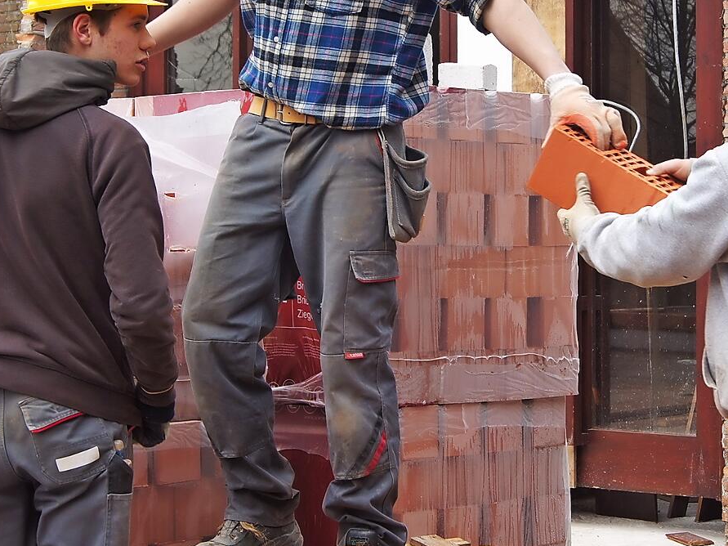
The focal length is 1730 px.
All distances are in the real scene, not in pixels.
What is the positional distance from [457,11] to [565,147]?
0.78 meters

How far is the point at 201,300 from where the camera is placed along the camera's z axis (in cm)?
474

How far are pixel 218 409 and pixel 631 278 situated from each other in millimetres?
1567

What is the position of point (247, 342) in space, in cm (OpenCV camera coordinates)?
(-32, 19, 477)

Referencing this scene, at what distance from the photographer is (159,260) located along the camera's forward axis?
155 inches

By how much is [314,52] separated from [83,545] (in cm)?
147

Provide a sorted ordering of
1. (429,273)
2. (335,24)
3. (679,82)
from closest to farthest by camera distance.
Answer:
(335,24) → (429,273) → (679,82)

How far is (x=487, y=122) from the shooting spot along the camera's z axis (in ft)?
18.8

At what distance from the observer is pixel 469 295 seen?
5610 mm

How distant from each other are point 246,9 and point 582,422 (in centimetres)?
517

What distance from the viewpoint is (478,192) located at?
568 cm

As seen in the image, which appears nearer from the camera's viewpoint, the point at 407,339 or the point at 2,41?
the point at 407,339

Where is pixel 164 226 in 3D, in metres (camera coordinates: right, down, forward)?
(-0.60, -0.14, 5.24)

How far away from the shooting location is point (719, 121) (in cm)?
898

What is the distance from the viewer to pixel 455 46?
10.0 m

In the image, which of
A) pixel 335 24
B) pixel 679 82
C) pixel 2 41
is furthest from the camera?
pixel 2 41

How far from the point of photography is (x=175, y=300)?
5276 mm

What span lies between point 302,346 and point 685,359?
434cm

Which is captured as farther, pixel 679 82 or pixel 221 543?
pixel 679 82

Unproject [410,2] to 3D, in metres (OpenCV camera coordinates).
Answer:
(0.13, -0.74, 4.73)

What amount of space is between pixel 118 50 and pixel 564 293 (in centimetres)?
223

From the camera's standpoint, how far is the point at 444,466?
5496 mm

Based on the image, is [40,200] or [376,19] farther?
[376,19]
